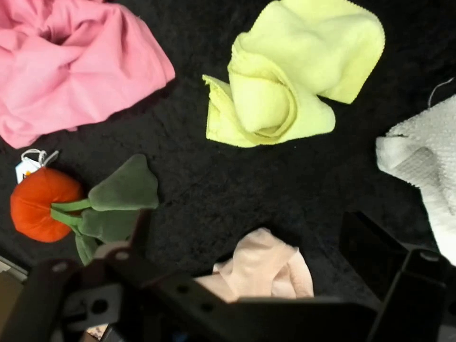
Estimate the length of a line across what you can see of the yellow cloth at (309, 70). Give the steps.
Real size ≈ 16.0 cm
Endpoints: (203, 76), (373, 68)
Apparent size = √((373 - 203)² + (76 - 68)²) = 170 px
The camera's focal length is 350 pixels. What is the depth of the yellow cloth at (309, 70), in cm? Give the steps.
Depth = focal length · real size / apparent size = 350 · 16.0 / 170 = 32.9 cm
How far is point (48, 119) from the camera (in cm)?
34.8
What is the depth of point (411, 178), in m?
0.353
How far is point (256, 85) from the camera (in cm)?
28.0
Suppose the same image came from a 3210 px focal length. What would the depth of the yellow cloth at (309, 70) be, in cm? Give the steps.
Depth = focal length · real size / apparent size = 3210 · 16.0 / 170 = 302.1 cm
